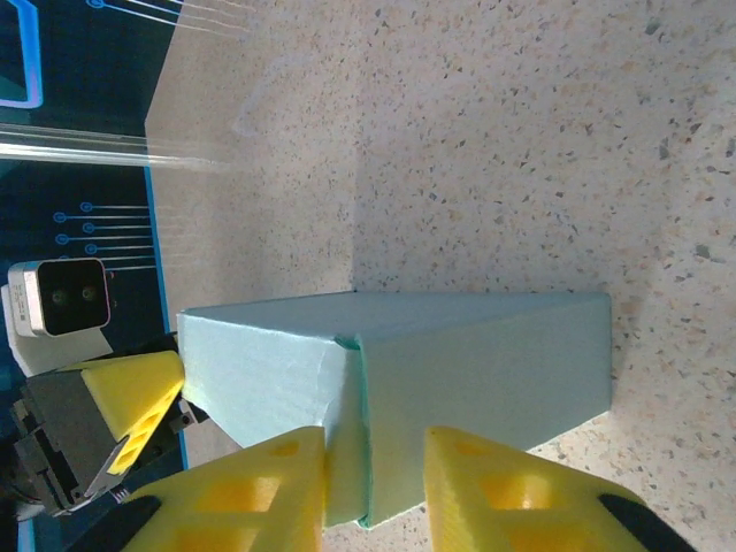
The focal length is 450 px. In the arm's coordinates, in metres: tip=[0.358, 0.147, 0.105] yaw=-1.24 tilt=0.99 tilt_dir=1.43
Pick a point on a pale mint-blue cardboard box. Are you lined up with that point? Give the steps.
Pale mint-blue cardboard box: pixel (510, 368)
Spot straight below the gripper: (472, 415)
Offset right in the image ≈ -0.001 m
Offset up in the image ≈ 0.009 m
Image right, in the arm's axes = (cos(yaw), sin(yaw)) = (cos(-1.24), sin(-1.24)) = (0.325, -0.946)
Image up, in the arm's axes = (-sin(yaw), cos(yaw)) = (0.946, 0.325)
Move = offset right * image right + offset up * image up = -0.001 * (0.325, -0.946) + 0.009 * (0.946, 0.325) = (0.008, 0.004) m
New position = tip + move = (0.358, 0.147) + (0.008, 0.004) = (0.366, 0.151) m
Length of the move = sqrt(0.008^2 + 0.004^2) = 0.009 m
Lined up (within 0.02 m)? 0.009 < 0.02, so yes
